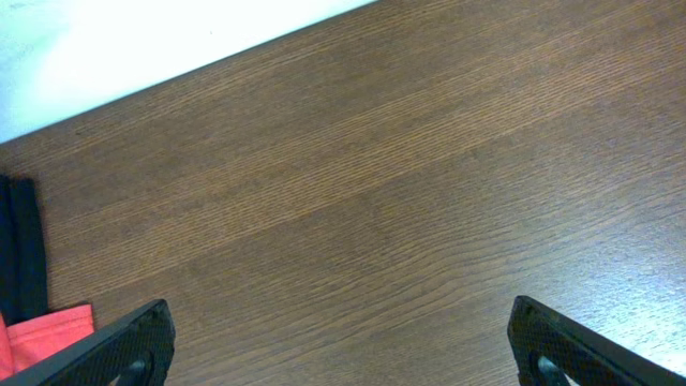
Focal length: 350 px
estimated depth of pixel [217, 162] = 28.4 cm
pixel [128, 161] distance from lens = 28.6 cm
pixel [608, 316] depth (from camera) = 26.0 cm
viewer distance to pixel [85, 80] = 25.9 cm
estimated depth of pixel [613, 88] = 28.3 cm
